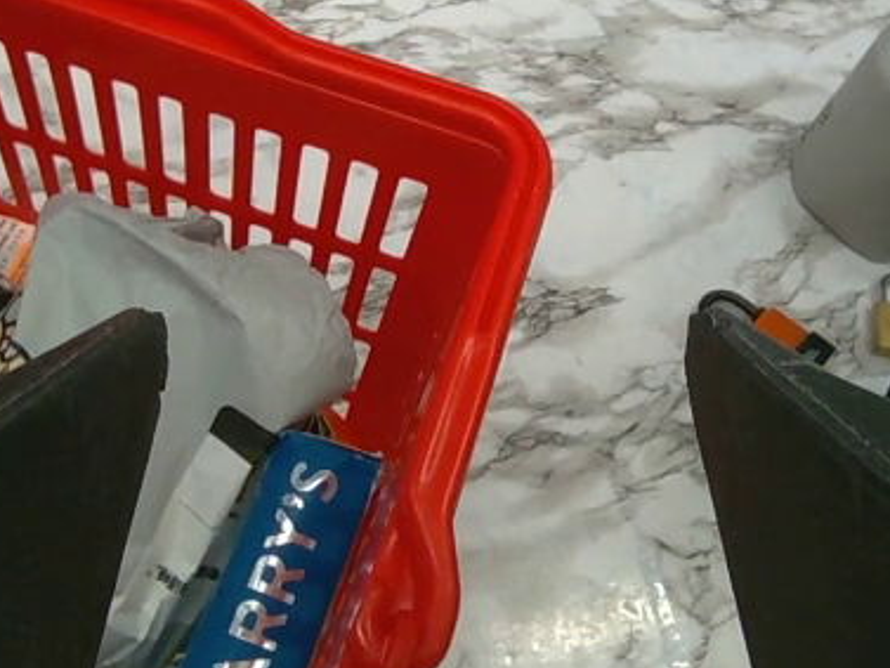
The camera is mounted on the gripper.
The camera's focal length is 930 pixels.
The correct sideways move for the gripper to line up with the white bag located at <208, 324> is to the left.
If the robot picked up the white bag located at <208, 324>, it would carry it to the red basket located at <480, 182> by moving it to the right in the frame.
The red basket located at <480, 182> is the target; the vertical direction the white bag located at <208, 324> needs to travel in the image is up.
